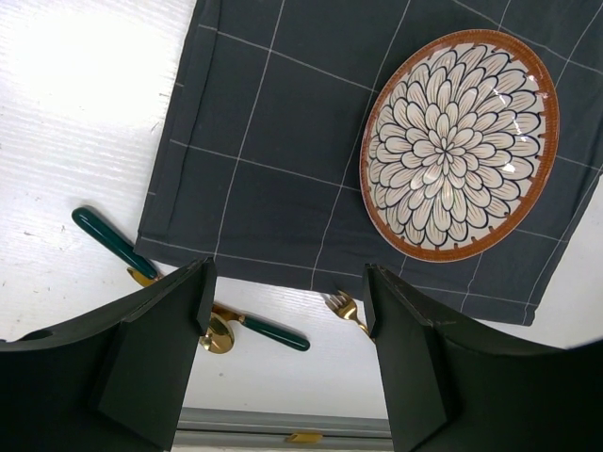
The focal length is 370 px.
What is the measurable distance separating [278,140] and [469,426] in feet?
0.918

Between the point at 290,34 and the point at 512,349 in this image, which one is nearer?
the point at 512,349

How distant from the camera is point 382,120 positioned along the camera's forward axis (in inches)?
12.55

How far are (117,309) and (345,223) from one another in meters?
0.283

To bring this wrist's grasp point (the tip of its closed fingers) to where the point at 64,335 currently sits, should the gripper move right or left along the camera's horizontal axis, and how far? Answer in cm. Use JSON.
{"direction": "left", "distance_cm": 4.2}

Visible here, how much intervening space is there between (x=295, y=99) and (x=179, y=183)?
0.119 m

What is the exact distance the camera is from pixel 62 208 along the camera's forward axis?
0.294 meters

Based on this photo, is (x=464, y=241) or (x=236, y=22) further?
(x=464, y=241)

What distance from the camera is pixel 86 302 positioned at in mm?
324

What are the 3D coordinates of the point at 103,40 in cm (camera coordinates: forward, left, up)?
(26.4, 14.3, 13.7)

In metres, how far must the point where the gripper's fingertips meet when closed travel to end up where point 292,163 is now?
0.193

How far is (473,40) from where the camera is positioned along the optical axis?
304 mm

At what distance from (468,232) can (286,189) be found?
0.633ft

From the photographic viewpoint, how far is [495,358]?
0.052 meters

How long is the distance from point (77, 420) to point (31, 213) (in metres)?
0.284

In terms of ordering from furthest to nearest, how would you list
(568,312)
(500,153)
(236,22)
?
(568,312)
(500,153)
(236,22)

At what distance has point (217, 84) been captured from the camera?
288mm

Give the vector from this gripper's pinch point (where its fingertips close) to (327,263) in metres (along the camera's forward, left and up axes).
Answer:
(0.220, -0.032, -0.017)

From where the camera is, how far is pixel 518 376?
0.155 feet

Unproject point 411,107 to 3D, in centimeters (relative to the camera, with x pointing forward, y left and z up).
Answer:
(33.2, -9.9, 10.9)

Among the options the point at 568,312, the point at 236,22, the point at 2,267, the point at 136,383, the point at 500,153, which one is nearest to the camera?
the point at 136,383

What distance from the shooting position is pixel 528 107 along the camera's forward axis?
347 millimetres

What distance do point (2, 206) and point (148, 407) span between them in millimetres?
275

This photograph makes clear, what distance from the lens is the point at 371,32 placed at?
11.93 inches

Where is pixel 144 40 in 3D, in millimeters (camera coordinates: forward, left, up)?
(271, 116, 140)

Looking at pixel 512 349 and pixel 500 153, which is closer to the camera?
pixel 512 349

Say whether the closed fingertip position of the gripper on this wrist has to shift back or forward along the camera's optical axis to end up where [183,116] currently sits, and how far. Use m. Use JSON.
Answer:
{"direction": "forward", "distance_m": 0.138}
